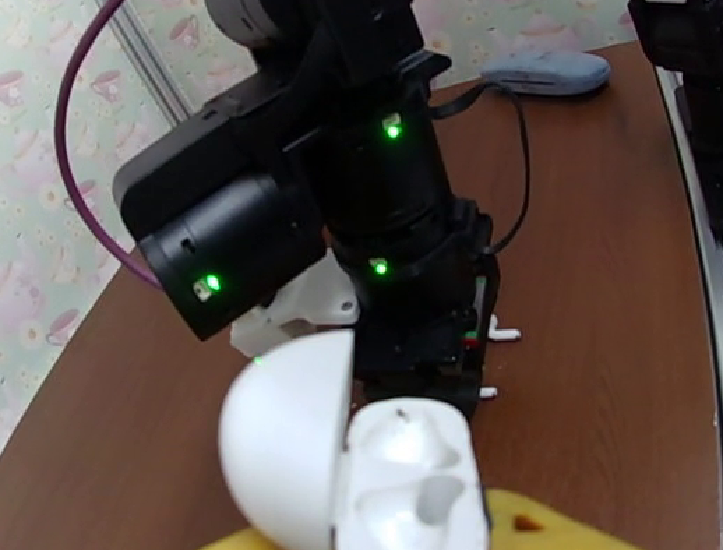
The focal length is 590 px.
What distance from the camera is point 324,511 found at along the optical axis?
0.07m

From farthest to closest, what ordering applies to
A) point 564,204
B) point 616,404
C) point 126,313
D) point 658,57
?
1. point 126,313
2. point 564,204
3. point 658,57
4. point 616,404

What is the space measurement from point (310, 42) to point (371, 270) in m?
0.10

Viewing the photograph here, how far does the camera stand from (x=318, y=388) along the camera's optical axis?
8.4 centimetres

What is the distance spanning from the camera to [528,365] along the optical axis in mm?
347

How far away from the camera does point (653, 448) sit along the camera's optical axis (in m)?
0.26

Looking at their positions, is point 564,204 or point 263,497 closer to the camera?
point 263,497

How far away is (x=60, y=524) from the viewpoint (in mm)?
436

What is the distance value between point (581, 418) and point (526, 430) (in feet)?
0.10

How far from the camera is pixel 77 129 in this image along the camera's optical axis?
79.4 centimetres

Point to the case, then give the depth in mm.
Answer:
[413,508], 72 mm

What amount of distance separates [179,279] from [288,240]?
40 millimetres

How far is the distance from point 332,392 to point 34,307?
2.456ft

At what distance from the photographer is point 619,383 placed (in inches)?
11.93

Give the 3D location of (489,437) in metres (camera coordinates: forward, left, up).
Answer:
(0.323, -0.072, -0.094)

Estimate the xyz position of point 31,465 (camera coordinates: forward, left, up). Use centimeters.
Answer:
(52.4, 35.5, -20.8)

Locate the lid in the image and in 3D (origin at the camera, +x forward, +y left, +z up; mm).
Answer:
[281, 446], at (76, 11, -23)

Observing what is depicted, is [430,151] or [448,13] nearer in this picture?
[430,151]

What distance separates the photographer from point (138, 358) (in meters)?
0.57
